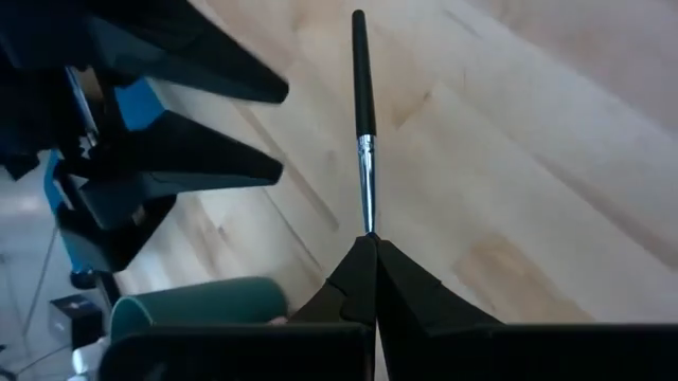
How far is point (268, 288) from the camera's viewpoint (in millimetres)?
318

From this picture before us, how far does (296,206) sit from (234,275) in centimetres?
12.1

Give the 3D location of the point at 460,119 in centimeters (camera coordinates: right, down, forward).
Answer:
(7.6, -4.8, 22.0)

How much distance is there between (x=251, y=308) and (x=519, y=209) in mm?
218

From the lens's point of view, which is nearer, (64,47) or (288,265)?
(64,47)

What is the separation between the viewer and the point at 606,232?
179 mm

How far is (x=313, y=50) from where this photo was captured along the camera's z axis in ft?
0.947

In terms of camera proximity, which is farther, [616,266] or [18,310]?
[18,310]

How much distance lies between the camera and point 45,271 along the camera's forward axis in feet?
10.651

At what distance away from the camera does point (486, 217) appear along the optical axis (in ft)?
0.703

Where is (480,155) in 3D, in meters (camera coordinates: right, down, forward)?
(0.087, -0.024, 0.215)

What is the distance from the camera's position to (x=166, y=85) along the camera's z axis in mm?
429

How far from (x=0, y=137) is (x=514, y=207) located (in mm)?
243

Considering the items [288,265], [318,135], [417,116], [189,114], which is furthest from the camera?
[189,114]

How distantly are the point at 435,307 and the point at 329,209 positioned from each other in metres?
0.224

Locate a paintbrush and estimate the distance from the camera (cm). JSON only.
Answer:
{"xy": [362, 127], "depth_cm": 13.4}

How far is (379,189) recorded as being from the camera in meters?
0.258

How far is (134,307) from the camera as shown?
258 mm
